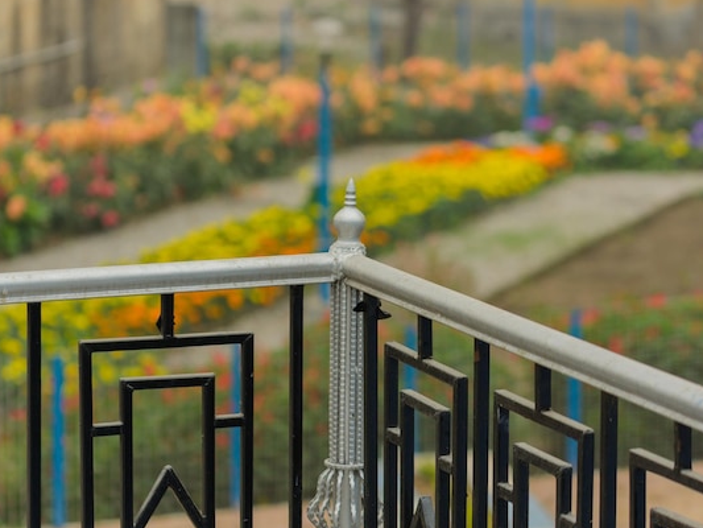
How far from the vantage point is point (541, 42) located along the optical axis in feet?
53.2

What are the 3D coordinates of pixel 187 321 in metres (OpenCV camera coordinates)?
(-1.36, 0.48, 14.00)

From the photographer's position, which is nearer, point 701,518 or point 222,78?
point 701,518

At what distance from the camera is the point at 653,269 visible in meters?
15.7

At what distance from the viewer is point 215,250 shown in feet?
47.9

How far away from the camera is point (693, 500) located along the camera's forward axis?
11417 mm

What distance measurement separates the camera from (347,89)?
603 inches

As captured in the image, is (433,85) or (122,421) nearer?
(122,421)

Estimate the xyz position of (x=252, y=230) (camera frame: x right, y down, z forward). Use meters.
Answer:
(-0.86, -0.29, 14.66)

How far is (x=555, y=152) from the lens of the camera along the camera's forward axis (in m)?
16.1

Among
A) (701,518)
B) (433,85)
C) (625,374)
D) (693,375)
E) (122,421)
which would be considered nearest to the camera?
(625,374)

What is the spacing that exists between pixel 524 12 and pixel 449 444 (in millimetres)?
13565

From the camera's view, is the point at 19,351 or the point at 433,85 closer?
the point at 19,351

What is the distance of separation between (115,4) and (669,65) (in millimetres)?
5668

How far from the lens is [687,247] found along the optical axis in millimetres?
15804

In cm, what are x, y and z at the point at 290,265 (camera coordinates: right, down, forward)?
(-11, 0, 307)

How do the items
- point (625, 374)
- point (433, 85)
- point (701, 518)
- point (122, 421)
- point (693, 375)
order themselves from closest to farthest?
point (625, 374)
point (122, 421)
point (701, 518)
point (693, 375)
point (433, 85)

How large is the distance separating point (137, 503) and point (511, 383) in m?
2.87

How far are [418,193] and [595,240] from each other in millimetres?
1769

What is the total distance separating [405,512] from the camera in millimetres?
2975

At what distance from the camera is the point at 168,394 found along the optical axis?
460 inches

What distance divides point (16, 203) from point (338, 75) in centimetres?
322

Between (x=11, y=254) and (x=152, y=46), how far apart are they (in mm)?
2270
